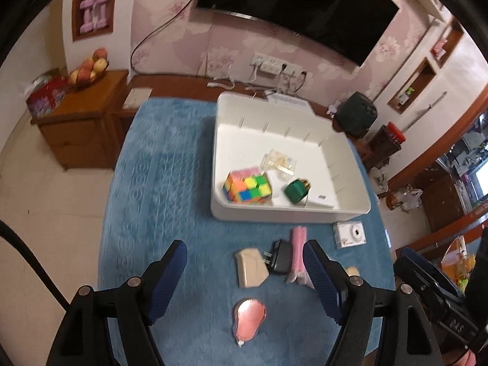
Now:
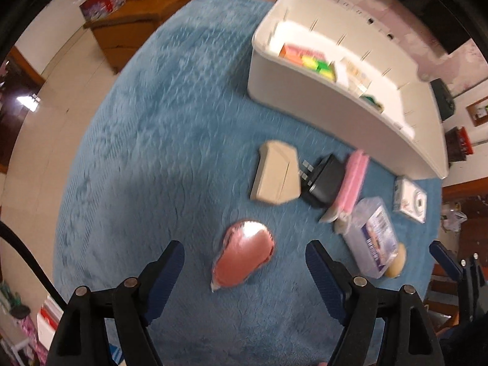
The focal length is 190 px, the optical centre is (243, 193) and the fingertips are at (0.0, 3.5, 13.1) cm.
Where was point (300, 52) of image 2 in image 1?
[243, 176]
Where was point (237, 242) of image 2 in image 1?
[243, 314]
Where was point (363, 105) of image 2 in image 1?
[293, 209]
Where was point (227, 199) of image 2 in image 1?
[226, 291]
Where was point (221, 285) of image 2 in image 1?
[243, 341]
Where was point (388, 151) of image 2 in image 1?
[320, 217]
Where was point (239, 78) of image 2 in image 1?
[202, 201]
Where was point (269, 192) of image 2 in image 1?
[251, 281]
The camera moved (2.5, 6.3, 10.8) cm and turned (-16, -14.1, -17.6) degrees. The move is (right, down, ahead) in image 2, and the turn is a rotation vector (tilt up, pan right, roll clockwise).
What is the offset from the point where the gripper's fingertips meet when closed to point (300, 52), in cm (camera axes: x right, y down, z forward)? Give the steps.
Same point in image 1: (243, 176)
Lens distortion: too large to triangulate
Estimated depth ~ 16.4 cm
Right of the camera ~ 6.5 cm
Down from the camera ~ -16.0 cm
From the fingertips = (right, down, depth) - fingertips = (6.5, -16.0, 16.4) - (0.0, 3.5, 13.1) = (6.5, -19.5, 3.3) cm
Between the fingers? no
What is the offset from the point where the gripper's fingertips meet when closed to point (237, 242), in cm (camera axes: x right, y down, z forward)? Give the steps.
Same point in image 1: (243, 314)
Lens distortion: too large to triangulate
Estimated depth ~ 16.8 cm
Right of the camera ~ -0.5 cm
Down from the camera ~ 4.5 cm
From the fingertips = (right, down, depth) - fingertips = (-0.5, 4.5, 16.8) - (0.0, 3.5, 13.1) = (-0.5, 1.0, 3.7) cm
Between the fingers? no
